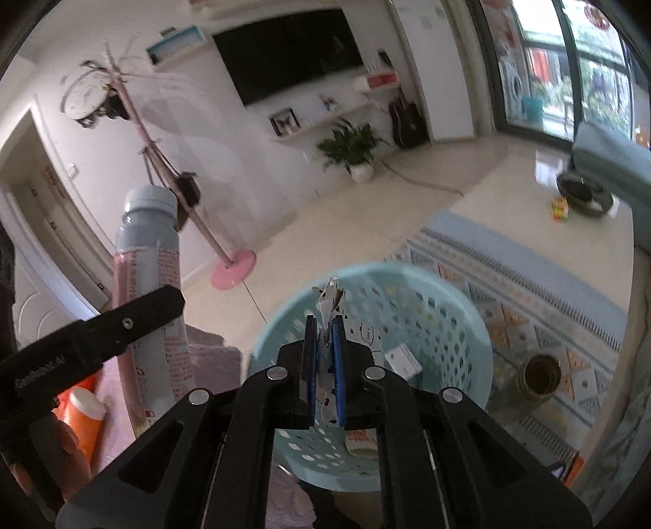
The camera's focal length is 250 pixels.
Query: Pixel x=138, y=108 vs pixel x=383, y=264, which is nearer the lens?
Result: pixel x=383, y=264
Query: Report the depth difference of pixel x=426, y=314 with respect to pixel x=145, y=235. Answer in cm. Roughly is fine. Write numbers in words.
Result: nineteen centimetres
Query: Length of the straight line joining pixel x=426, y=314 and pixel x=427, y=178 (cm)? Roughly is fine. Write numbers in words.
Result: one hundred sixty-four centimetres
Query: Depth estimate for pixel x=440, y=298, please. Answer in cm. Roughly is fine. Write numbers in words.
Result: twenty-seven centimetres
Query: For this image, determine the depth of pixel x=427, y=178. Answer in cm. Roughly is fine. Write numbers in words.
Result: one hundred sixty-five centimetres
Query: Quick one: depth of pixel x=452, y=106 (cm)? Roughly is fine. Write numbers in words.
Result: one hundred seventy-three centimetres
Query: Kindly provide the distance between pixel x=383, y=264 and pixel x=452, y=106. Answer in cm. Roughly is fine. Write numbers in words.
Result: two hundred thirty centimetres
